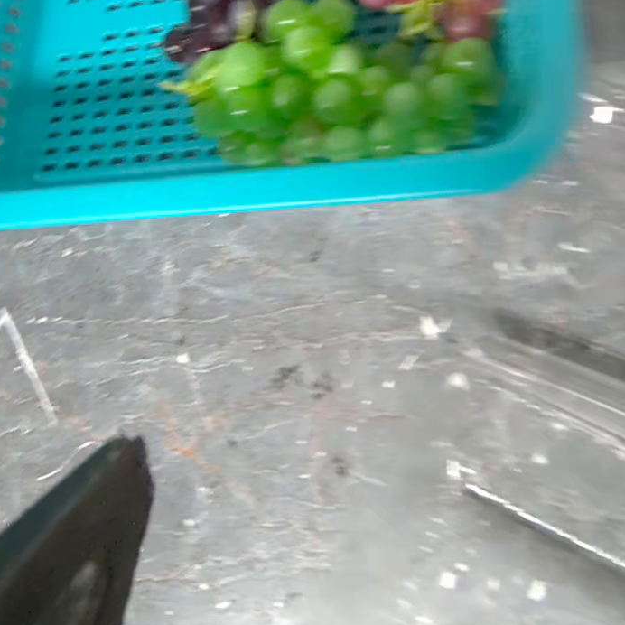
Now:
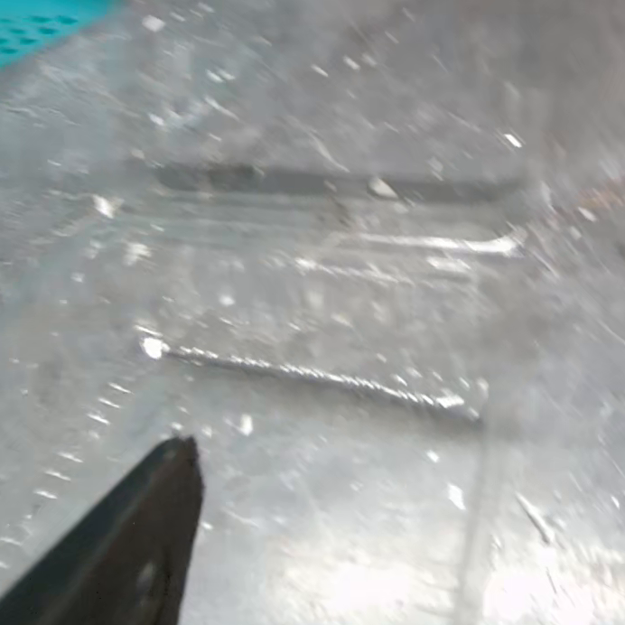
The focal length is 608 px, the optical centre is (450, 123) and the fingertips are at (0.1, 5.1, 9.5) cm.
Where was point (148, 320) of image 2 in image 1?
[453, 450]
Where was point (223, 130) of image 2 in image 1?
[566, 298]
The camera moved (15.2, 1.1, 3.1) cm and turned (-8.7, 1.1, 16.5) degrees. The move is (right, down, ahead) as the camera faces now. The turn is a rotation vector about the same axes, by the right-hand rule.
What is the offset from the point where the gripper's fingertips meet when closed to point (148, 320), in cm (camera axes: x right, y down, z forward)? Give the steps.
In image 1: (453, 450)
Lens distortion: small
With the camera's turn undone = (453, 450) rotated by (8.7, -1.1, -16.5) degrees = (516, 329)
Shift in x = 516 − 148 = 368 px
Pixels from centre = 516 − 450 = 66 px
Depth = (focal length × move right − pixels from centre × move ahead) ÷ shift = (608 × 15.2 − 66 × 3.1) ÷ 368 = (9241.6 − 204.6) ÷ 368 = 9037 ÷ 368 = 24.6 cm
Right of the camera ≈ -12.2 cm
Down from the camera ≈ 7.4 cm
Offset = (right, down, depth) − fingertips = (-12.2, 7.4, 24.6) − (0.1, 5.1, 9.5) = (-12.3, 2.3, 15.1) cm
Between the fingers? no
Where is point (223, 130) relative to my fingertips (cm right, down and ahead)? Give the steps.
In image 1: (566, 298)
Lens distortion: small
With the camera's turn undone = (566, 298) rotated by (8.7, -1.1, -16.5) degrees = (582, 165)
Shift in x = 582 − 223 = 359 px
Pixels from centre = 582 − 450 = 132 px
Depth = (focal length × move right − pixels from centre × move ahead) ÷ shift = (608 × 15.2 − 132 × 3.1) ÷ 359 = (9241.6 − 409.2) ÷ 359 = 8832.4 ÷ 359 = 24.6 cm
Right of the camera = (x − centre x) × depth ÷ focal length = (223 − 450) × 24.6 ÷ 608 = -9.2 cm
Down from the camera = (y − centre y) × depth ÷ focal length = (130 − 123) × 24.6 ÷ 608 = 0.3 cm
Offset = (right, down, depth) − fingertips = (-9.2, 0.3, 24.6) − (0.1, 5.1, 9.5) = (-9.3, -4.8, 15.1) cm
Between the fingers? no
